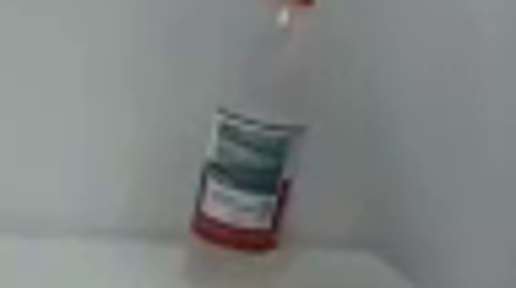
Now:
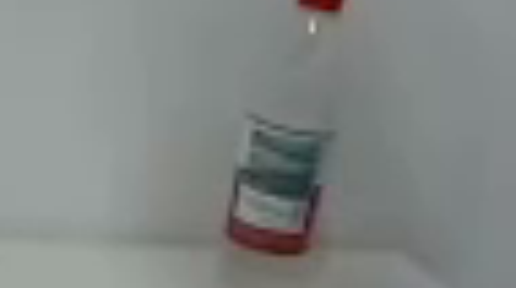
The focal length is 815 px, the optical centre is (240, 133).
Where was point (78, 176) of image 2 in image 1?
[42, 168]
